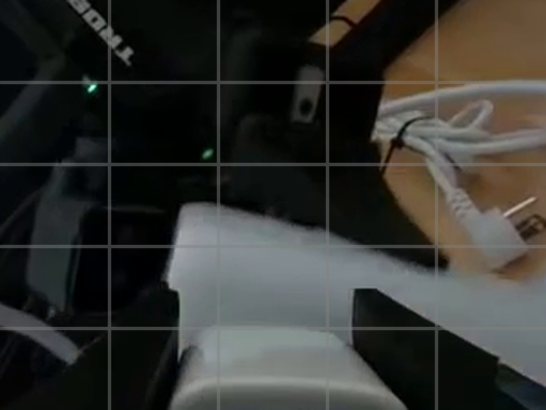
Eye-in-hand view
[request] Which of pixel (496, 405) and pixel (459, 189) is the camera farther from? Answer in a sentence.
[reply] Pixel (459, 189) is further away.
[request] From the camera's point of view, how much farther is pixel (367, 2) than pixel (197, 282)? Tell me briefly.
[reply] Roughly 0.519m.
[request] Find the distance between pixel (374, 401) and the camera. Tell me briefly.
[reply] 0.070m from the camera.
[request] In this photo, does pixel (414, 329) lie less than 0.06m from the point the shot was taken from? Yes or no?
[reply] no
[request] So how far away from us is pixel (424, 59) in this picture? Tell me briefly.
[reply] Close to 0.550m.
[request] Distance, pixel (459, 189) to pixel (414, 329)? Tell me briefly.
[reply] roughly 0.300m
